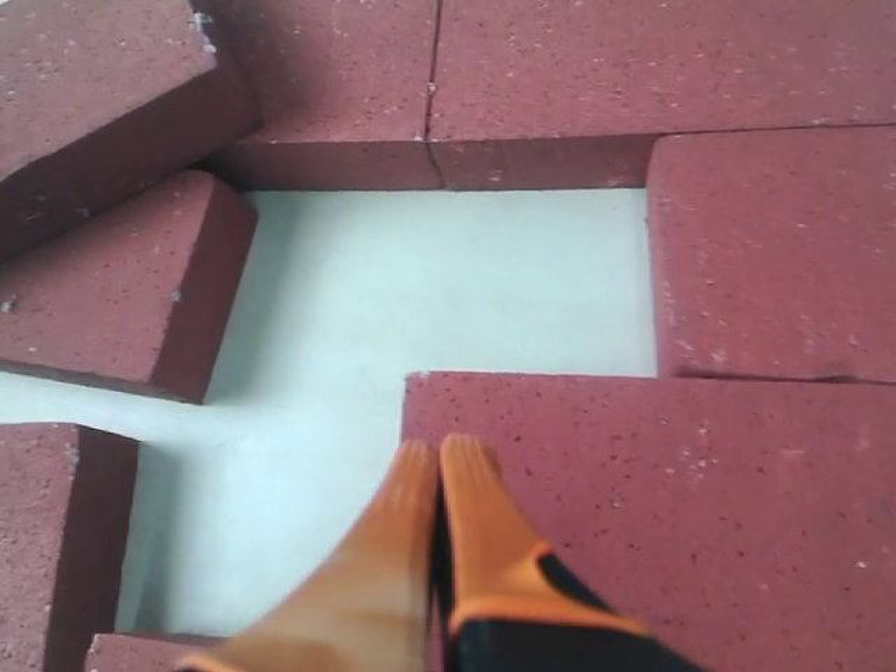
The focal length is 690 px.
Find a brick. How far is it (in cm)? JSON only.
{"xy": [723, 507], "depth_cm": 26.4}
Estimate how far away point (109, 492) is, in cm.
34.8
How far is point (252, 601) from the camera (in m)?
0.33
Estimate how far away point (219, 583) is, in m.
0.34
